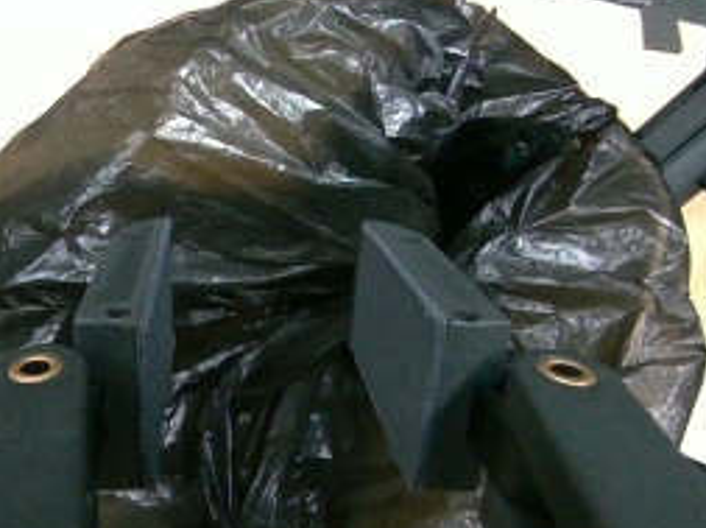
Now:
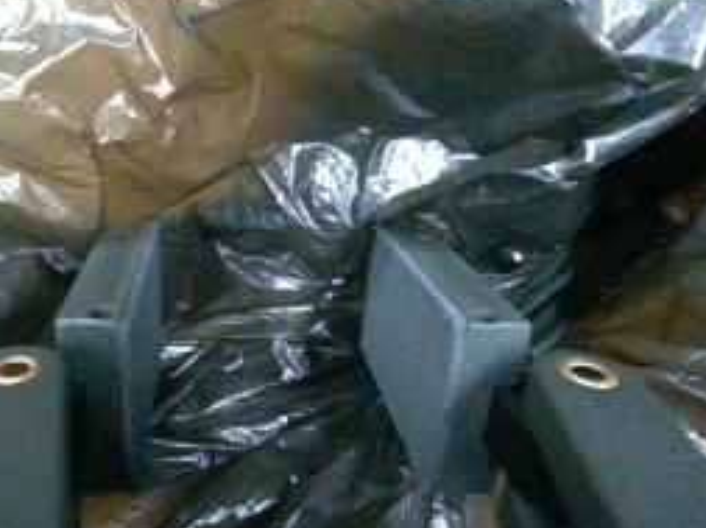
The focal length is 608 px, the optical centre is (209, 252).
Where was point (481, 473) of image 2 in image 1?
on the gripper
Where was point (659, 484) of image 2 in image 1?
on the gripper
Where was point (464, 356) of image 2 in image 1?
moved
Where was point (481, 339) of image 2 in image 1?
moved
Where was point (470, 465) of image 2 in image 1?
on the gripper
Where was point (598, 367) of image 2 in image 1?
on the gripper
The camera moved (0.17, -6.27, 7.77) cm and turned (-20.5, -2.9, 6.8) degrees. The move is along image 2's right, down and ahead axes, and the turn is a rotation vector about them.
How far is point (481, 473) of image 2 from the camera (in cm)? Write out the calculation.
In image 1: it moves with the camera, so can't triangulate
Estimated depth ~ 7.7 cm
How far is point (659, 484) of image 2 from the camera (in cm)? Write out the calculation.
In image 1: it moves with the camera, so can't triangulate
Estimated depth ~ 5.3 cm
